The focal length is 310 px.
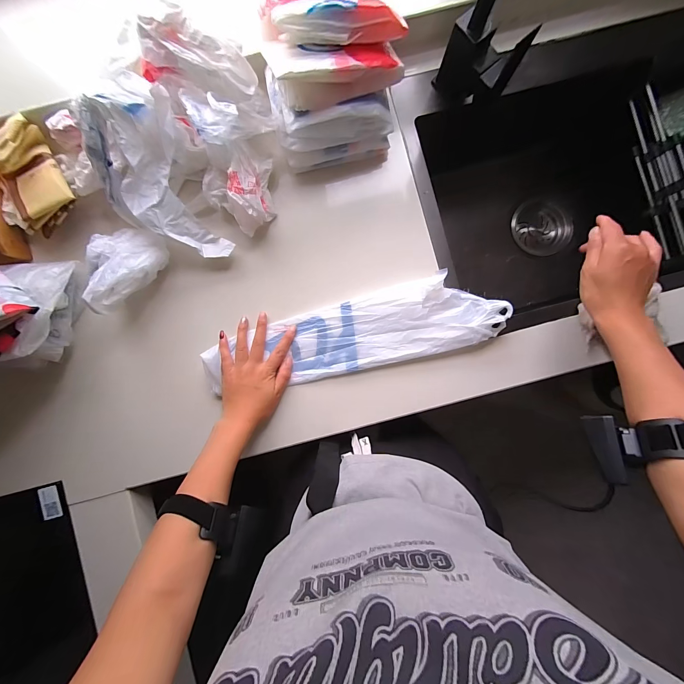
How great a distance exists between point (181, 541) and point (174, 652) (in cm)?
8.0

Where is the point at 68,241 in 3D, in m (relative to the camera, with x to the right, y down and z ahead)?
(-0.441, -0.163, 0.495)

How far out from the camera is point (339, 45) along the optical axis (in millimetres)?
399

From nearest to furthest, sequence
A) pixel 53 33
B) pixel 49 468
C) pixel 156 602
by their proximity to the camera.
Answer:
pixel 156 602, pixel 49 468, pixel 53 33

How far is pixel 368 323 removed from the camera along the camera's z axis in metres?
0.475

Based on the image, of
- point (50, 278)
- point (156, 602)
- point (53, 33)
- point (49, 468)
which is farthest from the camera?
point (53, 33)

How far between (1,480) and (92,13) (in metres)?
1.043

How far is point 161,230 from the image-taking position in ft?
1.457

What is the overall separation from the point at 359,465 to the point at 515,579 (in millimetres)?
206

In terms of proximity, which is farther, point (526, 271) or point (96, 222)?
point (526, 271)

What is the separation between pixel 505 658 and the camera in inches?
5.89

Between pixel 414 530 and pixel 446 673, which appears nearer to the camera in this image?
pixel 446 673

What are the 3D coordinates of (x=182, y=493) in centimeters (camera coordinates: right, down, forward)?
(-18.1, 17.2, 34.8)

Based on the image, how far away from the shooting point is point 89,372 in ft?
1.709

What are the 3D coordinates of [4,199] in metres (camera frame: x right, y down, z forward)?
(-0.514, -0.217, 0.468)

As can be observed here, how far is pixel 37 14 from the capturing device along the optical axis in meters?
0.656

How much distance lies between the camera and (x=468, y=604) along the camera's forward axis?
6.93 inches

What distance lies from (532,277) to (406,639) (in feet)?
2.459

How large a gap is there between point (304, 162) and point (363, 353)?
1.032 feet

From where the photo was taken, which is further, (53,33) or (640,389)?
(53,33)

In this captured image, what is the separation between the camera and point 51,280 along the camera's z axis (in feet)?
1.437

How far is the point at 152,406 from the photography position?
0.618 meters

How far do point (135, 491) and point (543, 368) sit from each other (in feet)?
2.269
